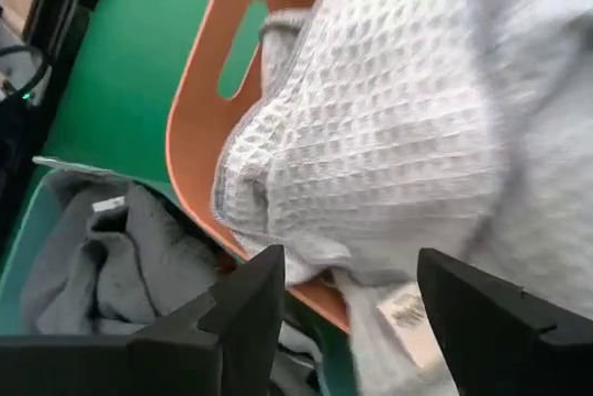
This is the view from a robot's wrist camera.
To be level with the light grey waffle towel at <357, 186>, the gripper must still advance 28 millimeters.
